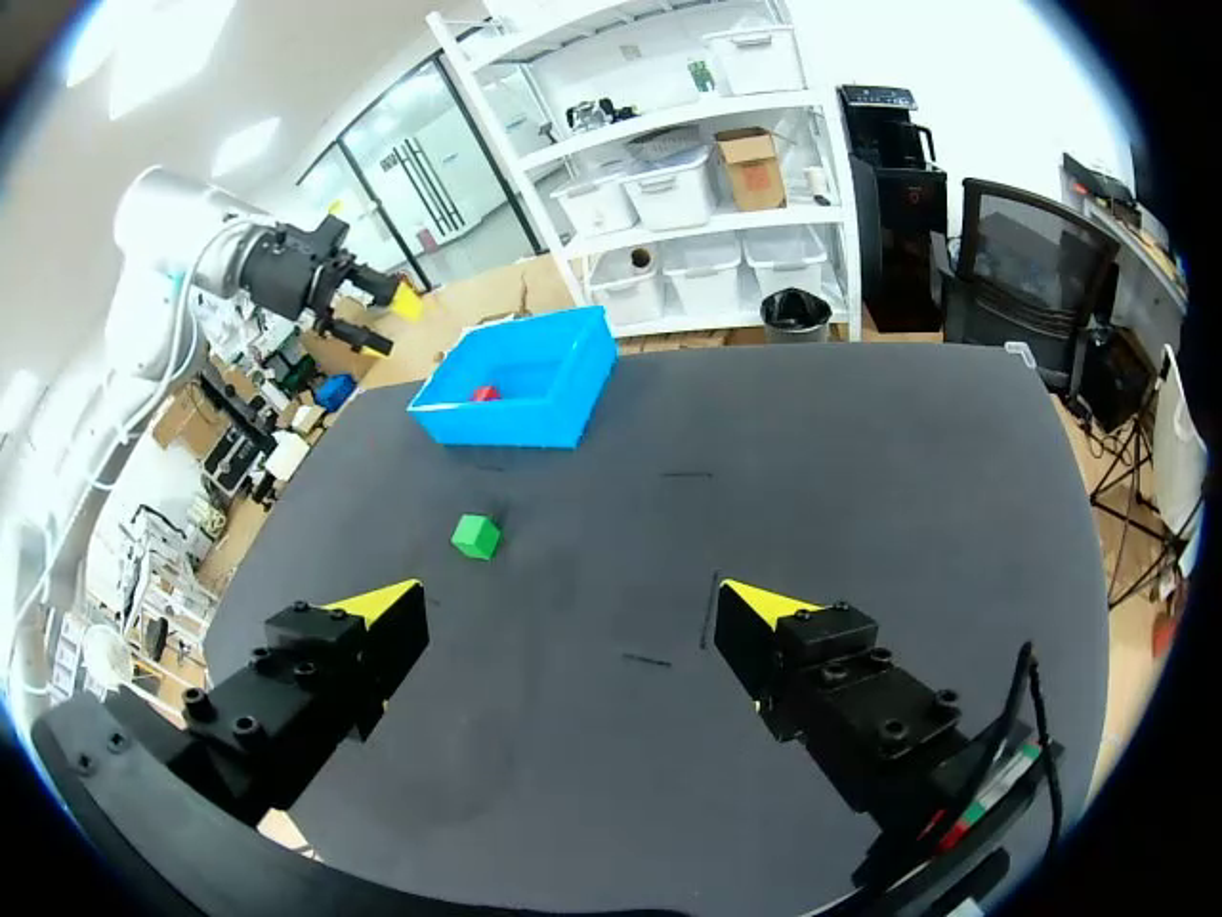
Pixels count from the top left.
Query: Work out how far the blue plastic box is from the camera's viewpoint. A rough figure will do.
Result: Its depth is about 16 in.
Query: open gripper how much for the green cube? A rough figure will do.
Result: It measures about 2 in.
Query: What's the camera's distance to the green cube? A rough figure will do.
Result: Approximately 14 in.
